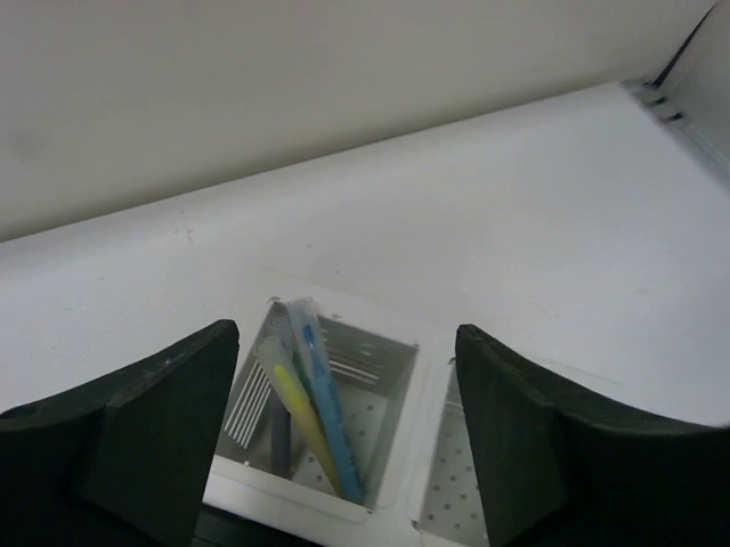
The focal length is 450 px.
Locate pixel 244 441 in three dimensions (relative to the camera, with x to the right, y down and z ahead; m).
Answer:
(-0.061, 0.084, 0.232)

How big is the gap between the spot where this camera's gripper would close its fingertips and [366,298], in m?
0.217

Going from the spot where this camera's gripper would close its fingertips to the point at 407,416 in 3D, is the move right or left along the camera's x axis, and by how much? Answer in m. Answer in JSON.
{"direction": "right", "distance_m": 0.026}

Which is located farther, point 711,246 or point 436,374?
point 711,246

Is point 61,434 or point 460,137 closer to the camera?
point 61,434

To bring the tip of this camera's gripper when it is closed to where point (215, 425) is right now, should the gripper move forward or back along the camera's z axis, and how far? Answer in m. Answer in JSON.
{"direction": "back", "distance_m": 0.023}

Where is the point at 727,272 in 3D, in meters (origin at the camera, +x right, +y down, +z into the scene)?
(0.344, -0.008, 0.413)

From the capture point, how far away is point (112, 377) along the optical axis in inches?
3.72

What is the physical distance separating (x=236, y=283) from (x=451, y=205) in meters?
0.207

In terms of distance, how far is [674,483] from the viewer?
49mm

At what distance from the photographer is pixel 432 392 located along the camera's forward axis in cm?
20.2

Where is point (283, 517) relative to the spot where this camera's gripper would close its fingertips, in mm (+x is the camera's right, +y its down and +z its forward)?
(-25, 76, 25)

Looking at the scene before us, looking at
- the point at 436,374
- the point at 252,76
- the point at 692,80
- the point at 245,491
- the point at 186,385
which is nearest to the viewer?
the point at 186,385

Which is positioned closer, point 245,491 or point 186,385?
point 186,385

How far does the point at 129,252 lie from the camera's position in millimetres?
366

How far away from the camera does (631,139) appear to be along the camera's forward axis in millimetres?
487

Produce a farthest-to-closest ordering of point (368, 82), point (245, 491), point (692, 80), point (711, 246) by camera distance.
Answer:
point (692, 80), point (711, 246), point (368, 82), point (245, 491)

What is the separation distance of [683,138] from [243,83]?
1.671ft

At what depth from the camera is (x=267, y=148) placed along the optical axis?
0.402m

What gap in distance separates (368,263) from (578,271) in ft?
0.621

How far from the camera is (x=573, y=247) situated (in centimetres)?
40.9

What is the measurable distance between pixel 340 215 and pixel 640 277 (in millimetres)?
278

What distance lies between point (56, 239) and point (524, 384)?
0.400 meters

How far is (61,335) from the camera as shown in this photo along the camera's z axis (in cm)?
32.8

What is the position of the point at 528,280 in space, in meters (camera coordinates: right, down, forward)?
(0.147, 0.000, 0.389)

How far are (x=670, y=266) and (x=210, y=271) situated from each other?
1.358ft

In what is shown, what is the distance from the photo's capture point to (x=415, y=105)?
43.7cm
